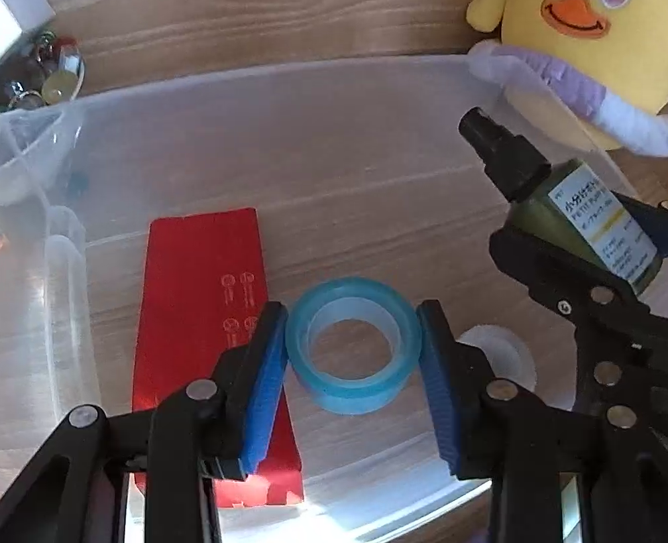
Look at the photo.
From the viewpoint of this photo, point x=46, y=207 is 0.151 meters away.
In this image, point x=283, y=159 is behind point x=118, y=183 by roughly 0.025 meters.
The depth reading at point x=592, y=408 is 0.075 meters.
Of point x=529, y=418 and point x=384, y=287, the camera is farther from point x=384, y=287.
